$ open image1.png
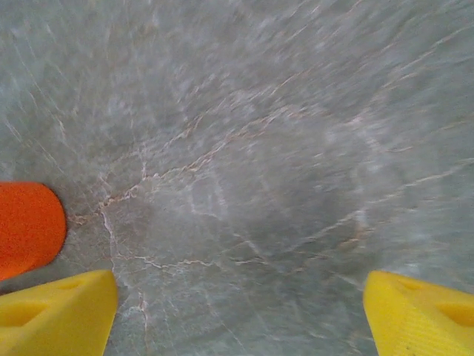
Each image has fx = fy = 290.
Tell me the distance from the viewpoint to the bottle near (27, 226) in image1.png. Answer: around 14.7cm
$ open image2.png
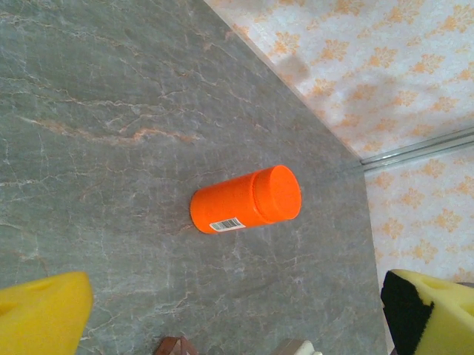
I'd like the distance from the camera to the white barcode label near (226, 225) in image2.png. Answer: around 29.2cm
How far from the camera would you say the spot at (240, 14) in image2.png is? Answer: around 50.5cm
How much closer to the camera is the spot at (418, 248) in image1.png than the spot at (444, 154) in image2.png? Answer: 62.0cm
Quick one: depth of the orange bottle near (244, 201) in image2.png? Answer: around 26.5cm
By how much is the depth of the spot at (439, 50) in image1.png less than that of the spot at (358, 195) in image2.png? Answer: 60.4cm
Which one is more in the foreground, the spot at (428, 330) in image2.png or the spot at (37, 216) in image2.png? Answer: the spot at (428, 330) in image2.png
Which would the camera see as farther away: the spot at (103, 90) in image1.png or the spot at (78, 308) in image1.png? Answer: the spot at (103, 90) in image1.png
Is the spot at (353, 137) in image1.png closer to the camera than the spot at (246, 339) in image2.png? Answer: yes
